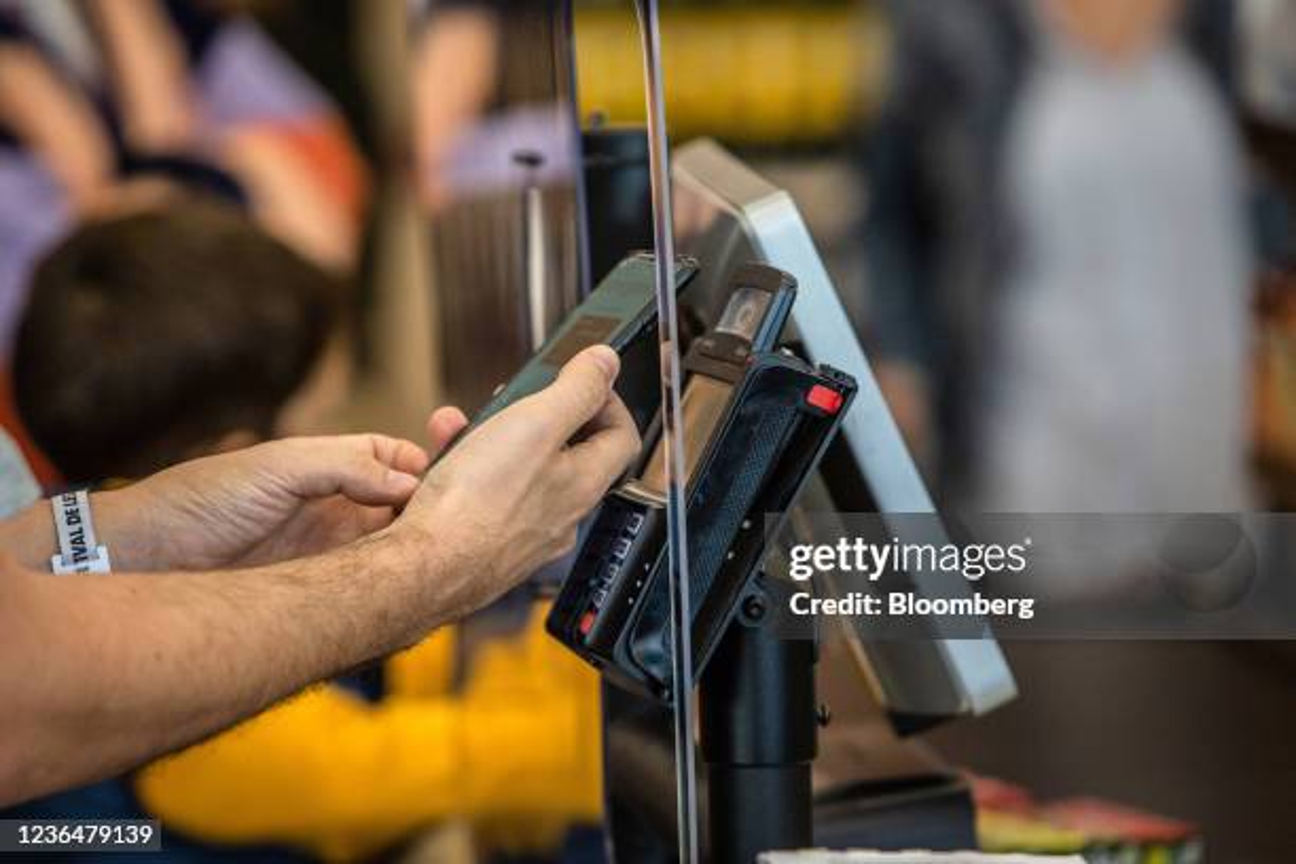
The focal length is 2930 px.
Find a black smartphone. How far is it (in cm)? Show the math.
Pixel: (606, 327)
Edges: (473, 424), (695, 261)
Span in the image = sqrt((695 - 473)^2 + (424 - 261)^2) = 275 px
True span ≈ 13.0 cm
Distance from the camera = focal length * true span / span in the image = 2930 * 13.0 / 275 = 138.5 cm
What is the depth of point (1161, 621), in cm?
138.8
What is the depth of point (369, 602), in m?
1.332
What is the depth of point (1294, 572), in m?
1.379
